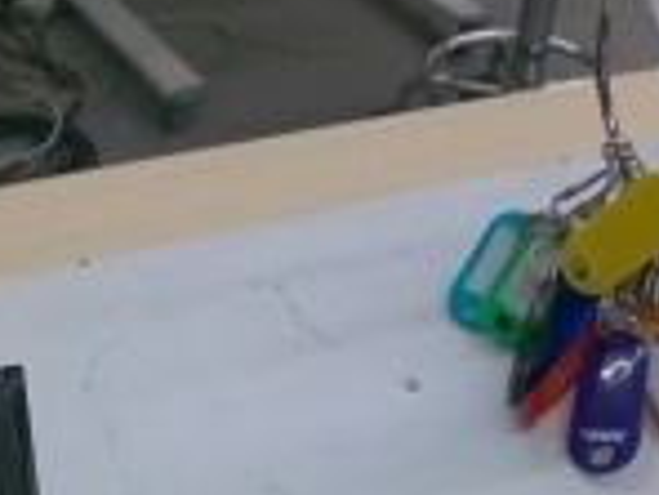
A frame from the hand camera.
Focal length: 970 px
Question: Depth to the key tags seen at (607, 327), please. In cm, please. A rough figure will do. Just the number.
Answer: 30

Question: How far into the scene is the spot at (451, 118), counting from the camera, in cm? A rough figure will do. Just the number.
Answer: 46

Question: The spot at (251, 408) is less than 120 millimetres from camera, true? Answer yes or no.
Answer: no

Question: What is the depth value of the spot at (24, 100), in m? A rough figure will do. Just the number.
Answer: 1.60

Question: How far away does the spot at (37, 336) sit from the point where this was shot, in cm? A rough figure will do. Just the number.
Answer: 31

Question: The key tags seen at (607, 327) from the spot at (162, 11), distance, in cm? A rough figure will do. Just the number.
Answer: 172

